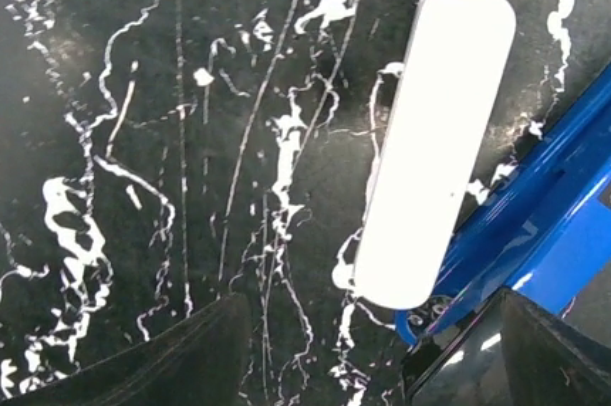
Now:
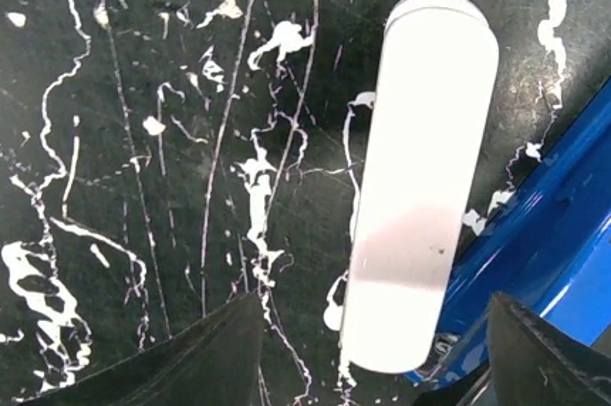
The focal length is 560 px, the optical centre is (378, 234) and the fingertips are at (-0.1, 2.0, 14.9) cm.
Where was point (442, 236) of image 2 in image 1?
[453, 180]
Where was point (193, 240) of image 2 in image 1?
[223, 189]
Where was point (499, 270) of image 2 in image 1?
[496, 237]
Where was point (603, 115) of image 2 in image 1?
[598, 99]
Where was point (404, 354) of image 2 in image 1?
[407, 292]
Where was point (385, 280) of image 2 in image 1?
[399, 219]
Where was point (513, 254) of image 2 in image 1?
[509, 223]
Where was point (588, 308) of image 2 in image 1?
[573, 262]
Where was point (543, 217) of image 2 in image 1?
[539, 188]
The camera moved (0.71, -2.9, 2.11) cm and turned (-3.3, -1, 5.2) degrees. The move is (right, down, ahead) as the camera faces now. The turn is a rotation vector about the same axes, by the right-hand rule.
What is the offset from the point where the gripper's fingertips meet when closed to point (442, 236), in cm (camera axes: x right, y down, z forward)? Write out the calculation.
Match in image 1: (453, 180)
Lens distortion: small
With the camera's turn undone = (453, 180) rotated by (3.3, 1, -5.2) degrees = (457, 140)
Disparity in y = 140 - 236 = -96 px
Pixels from centre = 140 - 234 = -94 px
Depth = (focal length * move down - pixels from centre * move ahead) / disparity = (560 * (-2.9) - (-94) * 2.11) / (-96) = (-1624 - (-198.34)) / (-96) = -1425.66 / (-96) = 14.9 cm
Right of the camera = (x - centre x) * depth / focal length = (442 - 378) * 14.9 / 560 = 1.7 cm
Down from the camera = (y - centre y) * depth / focal length = (236 - 234) * 14.9 / 560 = 0.1 cm
Offset = (right, down, depth) - fingertips = (1.7, 0.1, 14.9) - (-0.1, 2.0, 14.9) = (1.8, -1.9, 0.0) cm
Would closing now pinch that exact spot? maybe
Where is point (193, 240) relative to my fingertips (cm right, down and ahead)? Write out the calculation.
Match in image 1: (223, 189)
Lens distortion: small
With the camera's turn undone = (223, 189) rotated by (3.3, 1, -5.2) degrees = (228, 171)
Disparity in y = 171 - 240 = -69 px
Pixels from centre = 171 - 234 = -63 px
Depth = (focal length * move down - pixels from centre * move ahead) / disparity = (560 * (-2.9) - (-63) * 2.11) / (-69) = (-1624 - (-132.93)) / (-69) = -1491.07 / (-69) = 21.6 cm
Right of the camera = (x - centre x) * depth / focal length = (193 - 378) * 21.6 / 560 = -7.1 cm
Down from the camera = (y - centre y) * depth / focal length = (240 - 234) * 21.6 / 560 = 0.2 cm
Offset = (right, down, depth) - fingertips = (-7.1, 0.2, 21.6) - (-0.1, 2.0, 14.9) = (-7.0, -1.8, 6.7) cm
Would closing now pinch that exact spot? no
